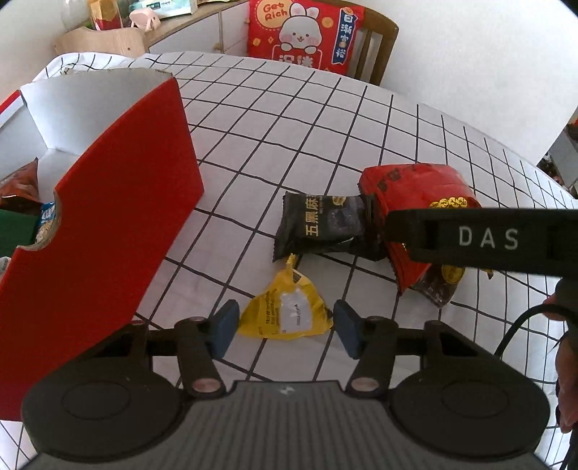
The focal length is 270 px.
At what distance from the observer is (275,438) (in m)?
0.04

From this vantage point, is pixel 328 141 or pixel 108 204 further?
pixel 328 141

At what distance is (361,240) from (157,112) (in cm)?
14.7

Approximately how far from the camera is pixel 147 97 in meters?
0.11

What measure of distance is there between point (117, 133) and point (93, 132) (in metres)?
0.14

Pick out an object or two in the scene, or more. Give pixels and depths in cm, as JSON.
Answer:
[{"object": "yellow triangular packet", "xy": [289, 311], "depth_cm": 13.7}, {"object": "black packet", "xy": [318, 224], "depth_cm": 17.4}]

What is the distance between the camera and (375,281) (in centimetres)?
18.5

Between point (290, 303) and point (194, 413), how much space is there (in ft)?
0.30

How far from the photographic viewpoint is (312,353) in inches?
6.25

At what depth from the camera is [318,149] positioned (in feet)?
0.81

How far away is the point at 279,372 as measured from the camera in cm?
15.2

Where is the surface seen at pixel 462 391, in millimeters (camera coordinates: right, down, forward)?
(42, 36, 47)

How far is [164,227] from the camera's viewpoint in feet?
0.57

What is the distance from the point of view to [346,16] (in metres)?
0.59

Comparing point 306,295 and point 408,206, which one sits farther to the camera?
point 408,206

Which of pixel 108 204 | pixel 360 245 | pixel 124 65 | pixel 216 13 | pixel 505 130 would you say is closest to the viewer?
pixel 108 204

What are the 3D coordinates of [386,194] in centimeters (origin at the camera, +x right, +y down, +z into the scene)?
(7.0, -3.3, 18.1)

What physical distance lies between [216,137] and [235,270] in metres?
0.14
